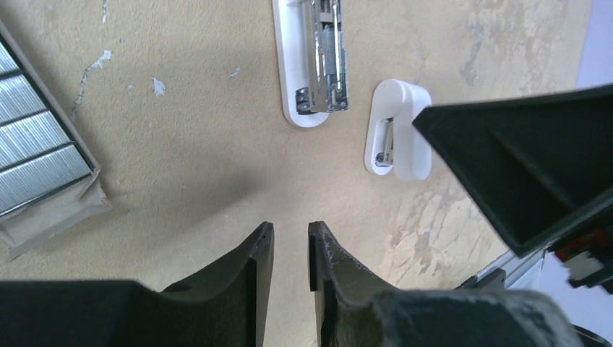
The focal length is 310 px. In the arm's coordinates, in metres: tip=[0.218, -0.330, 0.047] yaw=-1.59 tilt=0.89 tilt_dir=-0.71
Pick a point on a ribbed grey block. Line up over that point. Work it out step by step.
Ribbed grey block: at (32, 135)
Where the gripper would land: (257, 210)
Gap right in the picture ≈ -0.090 m
Gap up in the picture ≈ 0.046 m
Picture right, in the arm's axes = (cos(yaw), sin(yaw)) = (cos(-1.59), sin(-1.59)) = (-0.019, -1.000)
Picture up, in the arm's axes = (-sin(yaw), cos(yaw)) = (1.000, -0.019)
Move = gap right * picture right + gap up * picture up = -0.090 * (-0.019, -1.000) + 0.046 * (1.000, -0.019) = (0.048, 0.089) m
New position = tip + move = (0.218, -0.330) + (0.048, 0.089) = (0.266, -0.241) m
Length of the move = sqrt(0.048^2 + 0.089^2) = 0.101 m
Lined up to begin with (within 0.02 m)? 0.101 >= 0.02, so no
